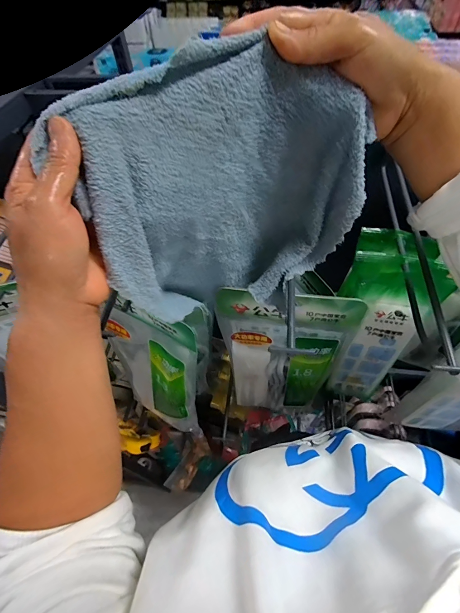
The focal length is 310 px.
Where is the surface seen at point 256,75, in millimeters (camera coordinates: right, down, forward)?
(19, -160, 213)

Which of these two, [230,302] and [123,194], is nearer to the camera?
[123,194]

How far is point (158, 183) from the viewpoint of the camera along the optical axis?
0.690ft

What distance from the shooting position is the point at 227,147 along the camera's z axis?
0.23m

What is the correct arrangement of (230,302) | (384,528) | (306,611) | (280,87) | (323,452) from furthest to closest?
(230,302)
(323,452)
(280,87)
(384,528)
(306,611)

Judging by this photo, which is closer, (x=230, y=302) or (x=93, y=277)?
(x=93, y=277)

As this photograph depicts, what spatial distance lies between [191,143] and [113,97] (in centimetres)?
5.3

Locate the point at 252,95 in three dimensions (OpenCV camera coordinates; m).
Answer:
(0.016, -0.149, 0.217)

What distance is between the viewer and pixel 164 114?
20.0 centimetres

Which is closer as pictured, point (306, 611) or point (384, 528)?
point (306, 611)

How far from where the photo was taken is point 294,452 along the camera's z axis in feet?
1.01

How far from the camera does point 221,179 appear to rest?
9.49 inches

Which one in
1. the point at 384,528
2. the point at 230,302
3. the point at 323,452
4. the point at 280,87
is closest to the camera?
the point at 384,528

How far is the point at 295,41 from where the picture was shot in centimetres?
20.1

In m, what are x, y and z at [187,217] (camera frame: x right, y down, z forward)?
(-0.034, -0.070, 0.241)

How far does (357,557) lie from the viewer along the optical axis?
0.18 m

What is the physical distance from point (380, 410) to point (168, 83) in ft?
3.47

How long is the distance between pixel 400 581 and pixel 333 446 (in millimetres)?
147

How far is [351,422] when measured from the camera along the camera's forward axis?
1073 mm

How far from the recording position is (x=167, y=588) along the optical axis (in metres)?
0.19

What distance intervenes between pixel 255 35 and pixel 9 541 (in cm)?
38.3

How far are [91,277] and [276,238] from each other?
0.628 feet

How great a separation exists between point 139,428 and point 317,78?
0.66 metres
